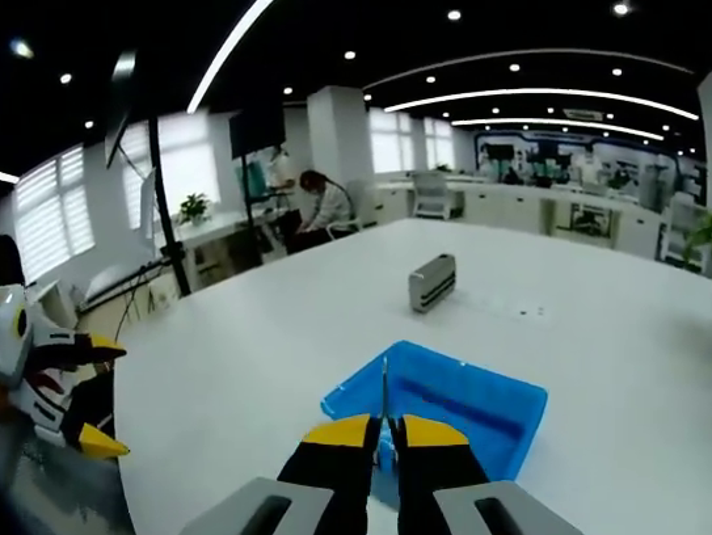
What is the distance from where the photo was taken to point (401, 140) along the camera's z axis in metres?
5.565

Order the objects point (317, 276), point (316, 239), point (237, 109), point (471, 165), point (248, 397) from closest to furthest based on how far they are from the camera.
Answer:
point (248, 397) → point (317, 276) → point (316, 239) → point (237, 109) → point (471, 165)

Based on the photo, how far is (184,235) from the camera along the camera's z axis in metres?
1.970

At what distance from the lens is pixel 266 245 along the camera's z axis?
2.338 meters

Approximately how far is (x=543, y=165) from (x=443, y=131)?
93.34 inches

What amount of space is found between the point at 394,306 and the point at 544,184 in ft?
16.356

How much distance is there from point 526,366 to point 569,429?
0.110 meters

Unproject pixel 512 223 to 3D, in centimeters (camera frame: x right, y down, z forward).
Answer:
(145.1, -43.2, 228.8)

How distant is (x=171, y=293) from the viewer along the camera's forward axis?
0.560 m

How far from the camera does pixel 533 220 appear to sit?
212.6cm

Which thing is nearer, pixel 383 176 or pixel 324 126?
pixel 324 126

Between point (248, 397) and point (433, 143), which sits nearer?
point (248, 397)

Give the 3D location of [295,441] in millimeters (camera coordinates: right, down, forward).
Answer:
(-65, 172, 235)

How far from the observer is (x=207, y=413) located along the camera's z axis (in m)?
0.270

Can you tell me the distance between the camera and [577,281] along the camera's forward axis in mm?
460

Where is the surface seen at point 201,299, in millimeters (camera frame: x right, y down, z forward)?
(-388, 74, 612)

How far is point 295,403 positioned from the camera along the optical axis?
0.287 meters

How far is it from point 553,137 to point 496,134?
1.300 meters

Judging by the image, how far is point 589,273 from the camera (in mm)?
483

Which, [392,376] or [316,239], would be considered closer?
[392,376]

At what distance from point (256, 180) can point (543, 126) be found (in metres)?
5.507

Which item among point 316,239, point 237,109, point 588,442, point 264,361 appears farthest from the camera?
point 237,109

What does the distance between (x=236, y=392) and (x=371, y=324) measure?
0.230 m
